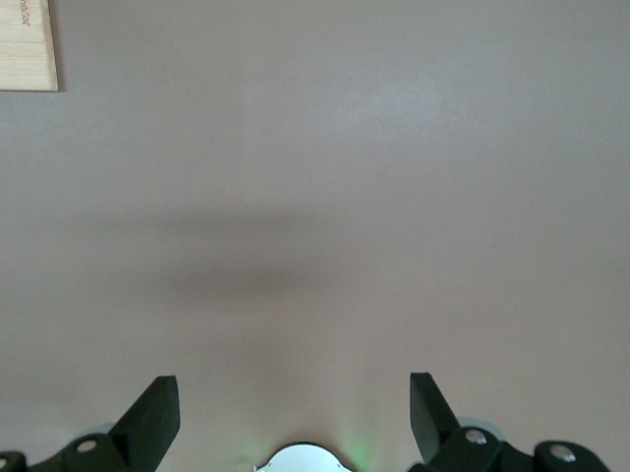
### please estimate depth for point (20, 208)
Report lengths in centimetres.
62.8

### In terms of distance to the camera, which is greater: point (387, 399) or point (434, 20)?
point (387, 399)

### From this vantage point, how far off is point (298, 306) in centimetres?
65.1

### Estimate the camera's range to point (356, 209). Report lengths in centimetres.
61.1

